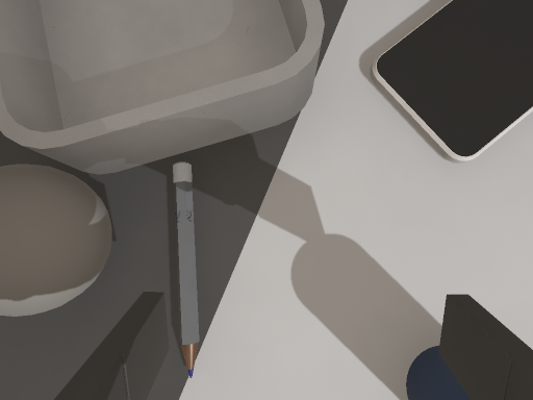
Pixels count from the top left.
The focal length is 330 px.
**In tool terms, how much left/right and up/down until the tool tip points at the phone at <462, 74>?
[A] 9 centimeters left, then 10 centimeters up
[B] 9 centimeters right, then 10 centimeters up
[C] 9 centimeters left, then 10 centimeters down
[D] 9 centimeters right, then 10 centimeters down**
B

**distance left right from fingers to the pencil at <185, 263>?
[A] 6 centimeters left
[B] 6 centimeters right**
A

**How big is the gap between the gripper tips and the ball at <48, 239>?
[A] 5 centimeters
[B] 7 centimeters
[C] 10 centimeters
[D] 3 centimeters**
C

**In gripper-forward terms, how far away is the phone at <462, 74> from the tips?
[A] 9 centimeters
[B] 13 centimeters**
A

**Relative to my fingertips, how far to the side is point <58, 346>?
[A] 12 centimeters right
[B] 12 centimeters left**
B

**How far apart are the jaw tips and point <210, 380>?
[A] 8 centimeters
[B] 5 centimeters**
A

